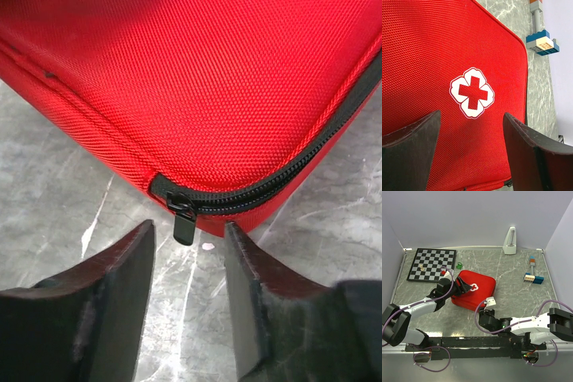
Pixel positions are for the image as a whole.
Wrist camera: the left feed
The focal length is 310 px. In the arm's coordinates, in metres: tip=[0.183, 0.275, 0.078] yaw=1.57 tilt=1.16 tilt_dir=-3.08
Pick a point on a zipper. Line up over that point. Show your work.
Zipper: at (313, 151)
Spot straight below the gripper: (189, 228)
Error right in the picture ≈ 0.056 m
Error up in the picture ≈ 0.025 m
Picture right, in the arm's axes = (cos(yaw), sin(yaw)) = (cos(1.57), sin(1.57)) = (0.001, 1.000)
Picture up, in the arm's axes = (-sin(yaw), cos(yaw)) = (-1.000, 0.001)
Move = error right × picture right + error up × picture up = 0.056 × (0.001, 1.000) + 0.025 × (-1.000, 0.001) = (-0.025, 0.056) m
Target = tip + move = (0.183, 0.275) + (-0.025, 0.056) = (0.158, 0.331) m
Distance to move = √((-0.025)² + 0.056²) = 0.061 m
Lined up before the move (within 0.02 m)? 0.061 ≥ 0.02, so no
